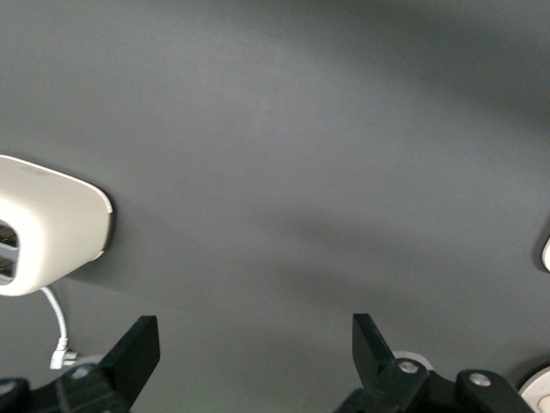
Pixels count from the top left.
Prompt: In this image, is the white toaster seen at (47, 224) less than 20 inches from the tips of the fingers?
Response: Yes.

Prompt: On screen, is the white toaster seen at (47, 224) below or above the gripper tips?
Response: Above.

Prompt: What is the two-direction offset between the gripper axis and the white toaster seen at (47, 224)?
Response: Left by 10.8 inches / up by 0.9 inches.

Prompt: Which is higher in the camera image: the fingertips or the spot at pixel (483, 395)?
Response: The fingertips.

